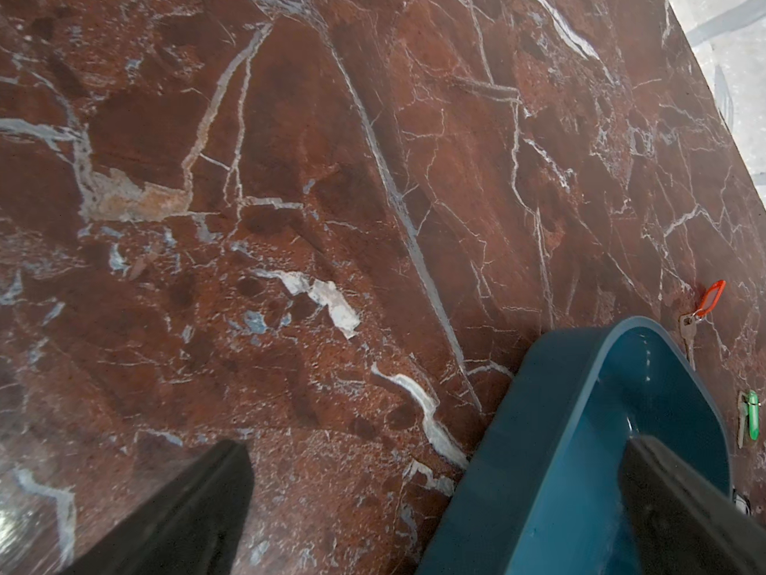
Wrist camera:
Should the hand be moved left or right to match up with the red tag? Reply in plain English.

Right, that's it.

